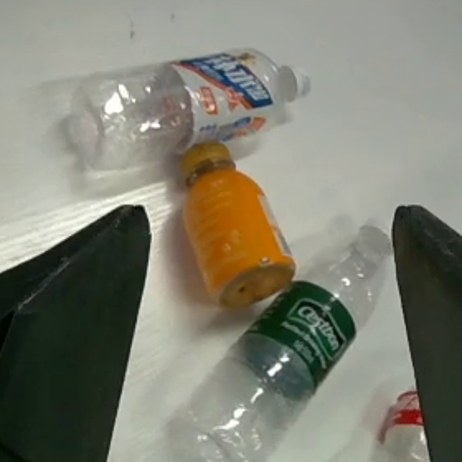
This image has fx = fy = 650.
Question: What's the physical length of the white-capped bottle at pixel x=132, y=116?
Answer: Looks like 19.9 cm.

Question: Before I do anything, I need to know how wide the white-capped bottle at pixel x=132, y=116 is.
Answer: About 6.3 cm, judging by the image.

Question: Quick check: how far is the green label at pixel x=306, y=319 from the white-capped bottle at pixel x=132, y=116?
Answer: ~18.9 cm

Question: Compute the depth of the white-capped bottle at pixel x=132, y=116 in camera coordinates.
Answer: 46.8 cm.

